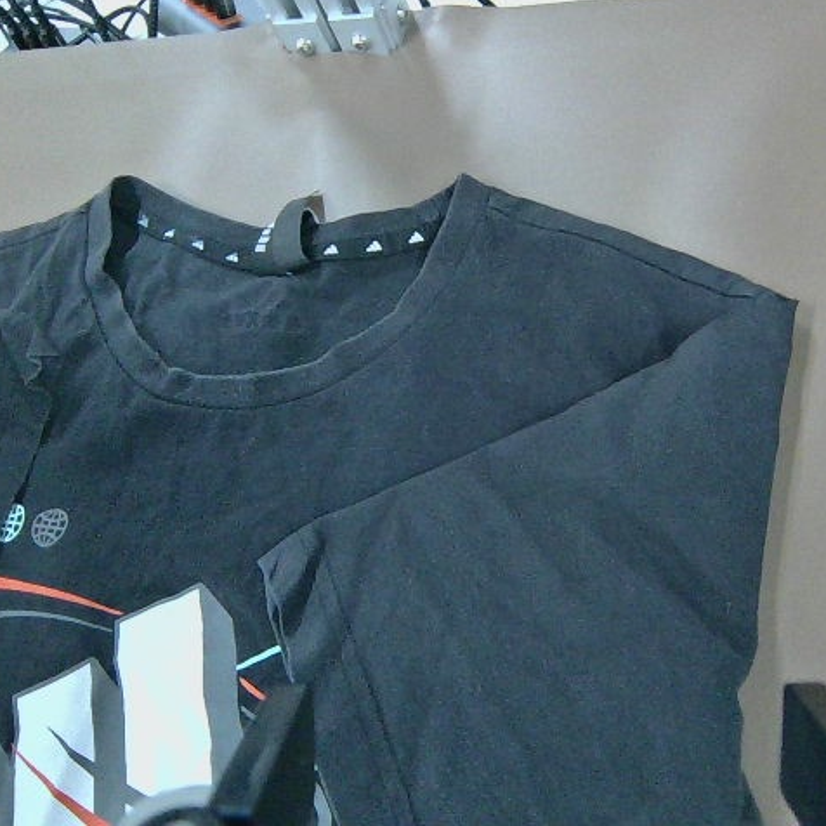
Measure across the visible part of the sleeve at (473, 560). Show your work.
Actual size ≈ 18.4 cm
Edge pixels: (262, 560), (760, 560)
Apparent size = 760 − 262 = 498 px
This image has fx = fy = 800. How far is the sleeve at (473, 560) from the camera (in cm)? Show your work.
Distance from the camera = focal length × actual size ÷ apparent size = 800 × 18.4 ÷ 498 = 29.6 cm
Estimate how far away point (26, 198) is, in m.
0.469
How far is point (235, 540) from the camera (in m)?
0.323
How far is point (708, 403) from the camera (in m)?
0.290
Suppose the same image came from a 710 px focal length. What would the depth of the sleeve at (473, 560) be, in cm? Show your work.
Distance from the camera = focal length × actual size ÷ apparent size = 710 × 18.4 ÷ 498 = 26.2 cm
